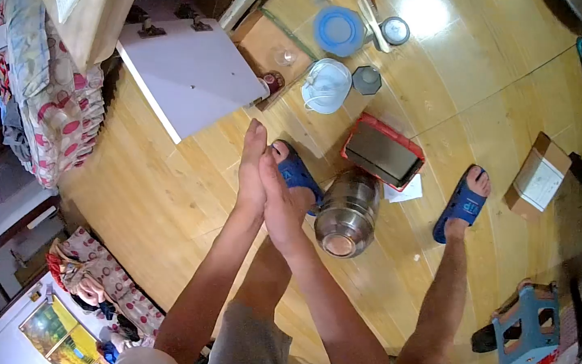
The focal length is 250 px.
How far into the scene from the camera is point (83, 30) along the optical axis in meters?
0.206

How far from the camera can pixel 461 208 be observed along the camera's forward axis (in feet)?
1.913

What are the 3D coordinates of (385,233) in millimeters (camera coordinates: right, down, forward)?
(325, 174, 797)

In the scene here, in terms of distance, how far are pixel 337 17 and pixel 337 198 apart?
1.379 ft

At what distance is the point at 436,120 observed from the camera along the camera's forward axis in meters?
0.543

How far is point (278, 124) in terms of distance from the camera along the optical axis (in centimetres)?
73.8

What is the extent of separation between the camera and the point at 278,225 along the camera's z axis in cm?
29.1

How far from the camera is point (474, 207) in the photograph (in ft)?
1.821

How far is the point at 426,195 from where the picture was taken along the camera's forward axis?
67.2cm

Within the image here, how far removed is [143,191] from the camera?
1405mm

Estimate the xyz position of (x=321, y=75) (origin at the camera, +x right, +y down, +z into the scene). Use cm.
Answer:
(8.1, -26.7, 58.7)

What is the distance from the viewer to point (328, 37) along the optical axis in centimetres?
34.0

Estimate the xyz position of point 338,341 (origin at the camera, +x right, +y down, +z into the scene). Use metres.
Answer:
(0.072, 0.222, 0.294)
